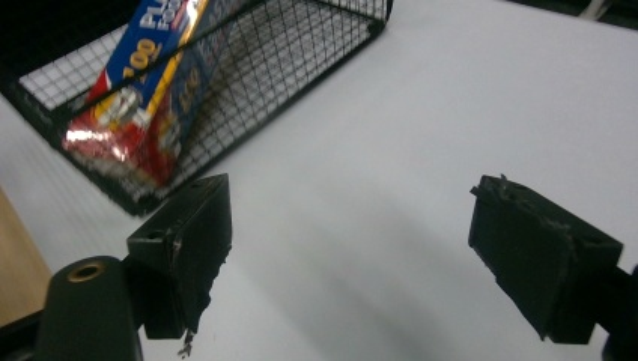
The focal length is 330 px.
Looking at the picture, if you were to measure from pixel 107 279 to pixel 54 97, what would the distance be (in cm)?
41.1

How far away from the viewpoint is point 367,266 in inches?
8.44

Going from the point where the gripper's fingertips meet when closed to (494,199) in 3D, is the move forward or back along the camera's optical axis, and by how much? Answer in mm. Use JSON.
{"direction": "back", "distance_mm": 29}

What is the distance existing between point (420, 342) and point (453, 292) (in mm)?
37

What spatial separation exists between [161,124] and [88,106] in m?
0.05

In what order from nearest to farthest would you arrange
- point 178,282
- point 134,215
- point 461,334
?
1. point 178,282
2. point 461,334
3. point 134,215

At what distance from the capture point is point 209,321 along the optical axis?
20.6 centimetres

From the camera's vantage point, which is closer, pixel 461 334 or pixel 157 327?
pixel 157 327

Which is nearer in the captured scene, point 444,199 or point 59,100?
point 444,199

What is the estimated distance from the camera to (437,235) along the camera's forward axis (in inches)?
8.72

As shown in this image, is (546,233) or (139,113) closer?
(546,233)

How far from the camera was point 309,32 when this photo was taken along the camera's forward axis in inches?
14.93

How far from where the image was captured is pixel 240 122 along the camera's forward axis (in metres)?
0.30

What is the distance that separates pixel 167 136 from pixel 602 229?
12.08 inches

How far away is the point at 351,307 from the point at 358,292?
1.0cm

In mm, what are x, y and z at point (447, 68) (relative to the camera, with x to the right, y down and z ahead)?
(127, -110, 319)

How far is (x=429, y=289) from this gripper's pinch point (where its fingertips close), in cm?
12.4

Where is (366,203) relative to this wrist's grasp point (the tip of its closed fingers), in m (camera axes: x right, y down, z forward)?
(0.027, 0.011, 0.130)

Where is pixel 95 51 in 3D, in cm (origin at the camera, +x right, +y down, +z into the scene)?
(-28.1, -16.2, 40.9)

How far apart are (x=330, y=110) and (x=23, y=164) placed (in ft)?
0.97

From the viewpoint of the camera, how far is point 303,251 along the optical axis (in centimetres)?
22.6

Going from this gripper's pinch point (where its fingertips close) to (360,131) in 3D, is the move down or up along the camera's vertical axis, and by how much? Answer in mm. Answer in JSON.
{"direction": "up", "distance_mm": 49}

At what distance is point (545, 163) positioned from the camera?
0.24m

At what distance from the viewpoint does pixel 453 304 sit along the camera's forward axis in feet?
0.64

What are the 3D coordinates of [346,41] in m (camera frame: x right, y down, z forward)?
(0.031, -0.153, 0.360)

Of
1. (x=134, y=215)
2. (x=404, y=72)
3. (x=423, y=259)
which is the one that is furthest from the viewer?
(x=404, y=72)

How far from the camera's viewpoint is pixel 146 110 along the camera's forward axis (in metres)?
0.22
